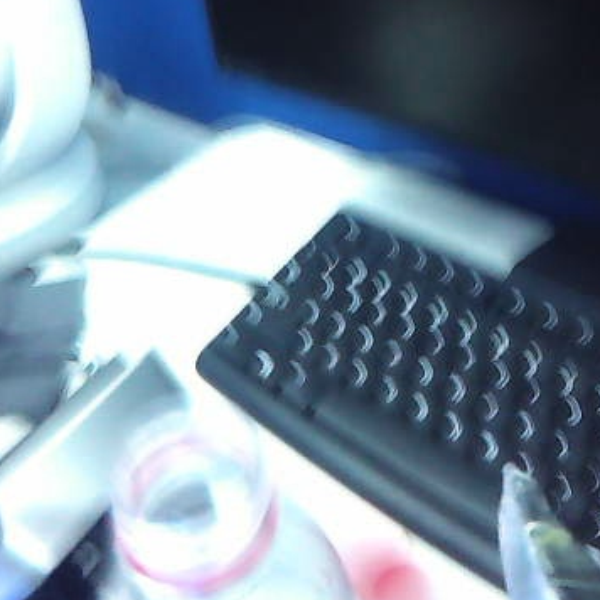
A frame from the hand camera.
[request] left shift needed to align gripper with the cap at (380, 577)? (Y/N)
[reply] N
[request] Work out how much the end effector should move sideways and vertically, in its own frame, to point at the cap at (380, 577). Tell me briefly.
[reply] It's 3.2cm right and 24.7cm down in the gripper's frame.
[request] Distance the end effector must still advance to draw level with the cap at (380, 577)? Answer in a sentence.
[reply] In the pointing direction, the distance still to close between the jaws and the cap at (380, 577) is 14.6cm.
